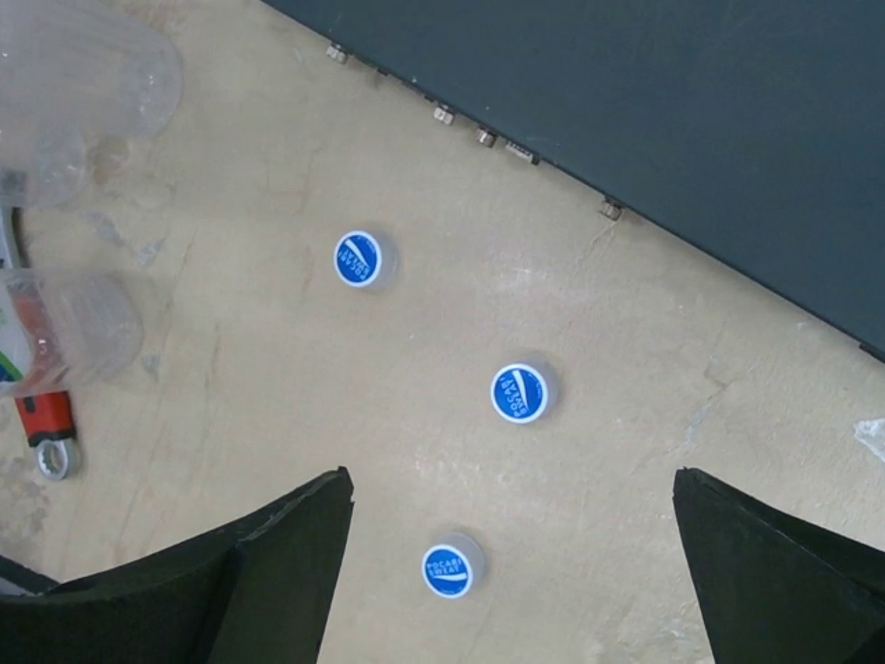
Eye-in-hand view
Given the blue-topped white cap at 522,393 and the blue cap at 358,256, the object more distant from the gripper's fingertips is the blue cap.
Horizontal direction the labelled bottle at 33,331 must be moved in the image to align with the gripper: right.
